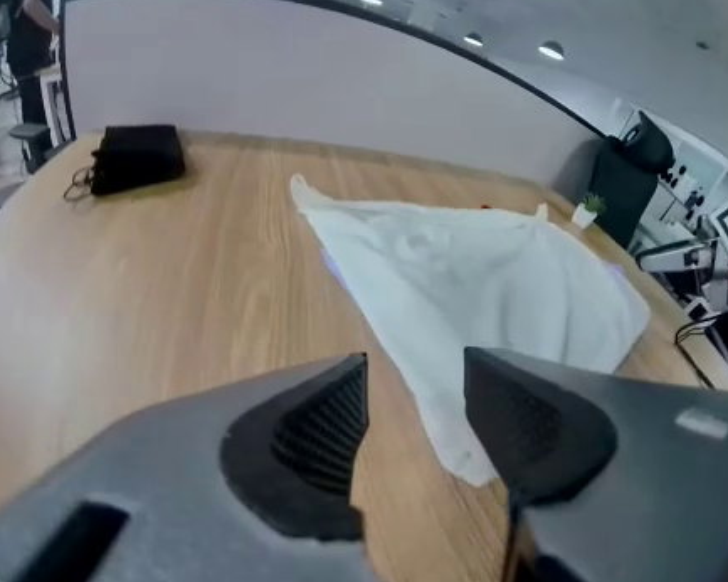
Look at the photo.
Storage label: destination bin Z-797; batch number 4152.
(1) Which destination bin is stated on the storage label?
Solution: The stated destination bin is Z-797.
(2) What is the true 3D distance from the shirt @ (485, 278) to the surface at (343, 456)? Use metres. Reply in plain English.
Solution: A string stretched from the shirt @ (485, 278) to the surface at (343, 456) would measure 0.242 m.
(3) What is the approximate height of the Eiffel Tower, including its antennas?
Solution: About 330 metres
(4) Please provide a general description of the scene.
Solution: A gripper with two dark fingers is positioned over a light brown table on which a crumpled white cloth is spread. A black object with a thin cord lies towards the far left, and a small green plant in a white pot stands towards the far right. A pale partition runs behind the table, with an indoor workspace partly visible beyond it.
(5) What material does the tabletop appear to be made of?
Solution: Wood or wood-effect laminate
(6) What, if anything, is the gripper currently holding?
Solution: The gripper does not appear to be holding anything between its fingers.
